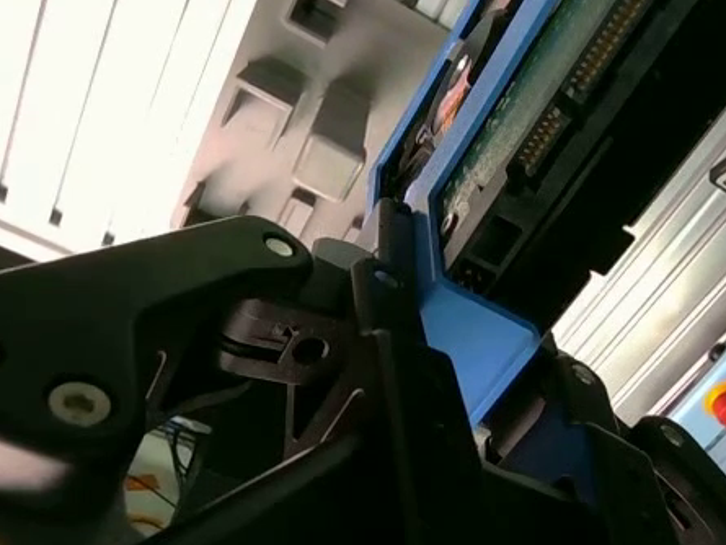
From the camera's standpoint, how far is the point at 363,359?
0.328ft

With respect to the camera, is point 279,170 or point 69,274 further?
point 279,170

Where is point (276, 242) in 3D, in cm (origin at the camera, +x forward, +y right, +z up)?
(11.7, -1.5, 0.5)

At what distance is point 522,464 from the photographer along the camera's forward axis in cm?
12.1

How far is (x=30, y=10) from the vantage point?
43.1cm

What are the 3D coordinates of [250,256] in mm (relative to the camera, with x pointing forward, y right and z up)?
(108, -18, 2)

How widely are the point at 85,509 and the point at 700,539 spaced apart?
0.10m

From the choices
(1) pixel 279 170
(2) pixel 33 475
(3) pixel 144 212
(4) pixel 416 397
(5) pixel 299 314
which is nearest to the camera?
(2) pixel 33 475

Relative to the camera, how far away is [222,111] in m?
0.45

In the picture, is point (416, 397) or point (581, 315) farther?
point (581, 315)

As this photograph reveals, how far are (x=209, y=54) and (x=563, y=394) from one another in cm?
38.2

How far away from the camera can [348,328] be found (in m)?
0.12

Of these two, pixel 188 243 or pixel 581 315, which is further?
pixel 581 315

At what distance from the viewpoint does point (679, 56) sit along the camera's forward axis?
0.11 m

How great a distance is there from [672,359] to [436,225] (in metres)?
0.47

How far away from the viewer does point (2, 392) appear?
0.227ft

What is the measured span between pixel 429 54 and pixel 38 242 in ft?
1.06

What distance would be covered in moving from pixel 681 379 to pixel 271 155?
391mm

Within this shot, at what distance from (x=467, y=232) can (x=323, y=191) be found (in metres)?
0.20

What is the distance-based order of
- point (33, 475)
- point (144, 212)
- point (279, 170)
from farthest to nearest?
point (144, 212) > point (279, 170) > point (33, 475)

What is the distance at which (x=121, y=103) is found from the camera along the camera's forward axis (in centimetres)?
45.5

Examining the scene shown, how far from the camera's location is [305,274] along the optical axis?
11.6 cm

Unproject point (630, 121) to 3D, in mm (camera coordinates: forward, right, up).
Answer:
(113, 48, 27)
